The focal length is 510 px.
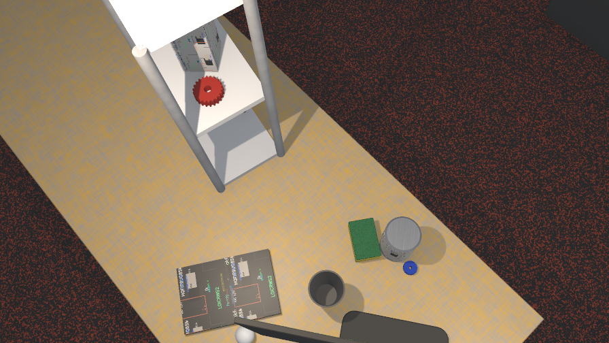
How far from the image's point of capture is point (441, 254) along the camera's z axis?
1114 mm

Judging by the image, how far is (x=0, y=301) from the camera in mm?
1899

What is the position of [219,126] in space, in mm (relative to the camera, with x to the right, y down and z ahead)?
(-203, -107, 1225)

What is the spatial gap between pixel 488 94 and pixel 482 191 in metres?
0.429

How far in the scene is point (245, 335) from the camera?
40.63 inches

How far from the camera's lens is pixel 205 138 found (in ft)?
3.988

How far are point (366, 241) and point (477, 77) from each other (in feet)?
4.378

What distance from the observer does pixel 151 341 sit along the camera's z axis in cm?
183.0

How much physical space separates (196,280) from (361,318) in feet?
1.183

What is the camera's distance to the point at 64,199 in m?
1.190

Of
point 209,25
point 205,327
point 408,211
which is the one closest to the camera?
point 209,25

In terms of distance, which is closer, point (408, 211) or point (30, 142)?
point (408, 211)

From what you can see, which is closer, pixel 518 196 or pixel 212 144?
pixel 212 144

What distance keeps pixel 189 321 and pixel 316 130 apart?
51.8cm

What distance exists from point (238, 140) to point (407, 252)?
18.57 inches

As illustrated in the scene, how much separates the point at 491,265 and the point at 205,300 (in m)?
1.204

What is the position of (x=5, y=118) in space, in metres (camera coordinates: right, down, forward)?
(-0.742, -0.133, 1.270)

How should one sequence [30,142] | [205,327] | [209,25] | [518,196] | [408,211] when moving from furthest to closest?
[518,196], [30,142], [408,211], [205,327], [209,25]

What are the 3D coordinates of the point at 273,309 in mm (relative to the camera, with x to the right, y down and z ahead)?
(-65, 289, 1072)

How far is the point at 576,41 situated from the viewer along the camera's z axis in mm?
2202

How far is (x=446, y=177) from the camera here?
2.008 metres

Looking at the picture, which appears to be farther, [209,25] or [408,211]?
[408,211]

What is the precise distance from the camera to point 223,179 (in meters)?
1.178
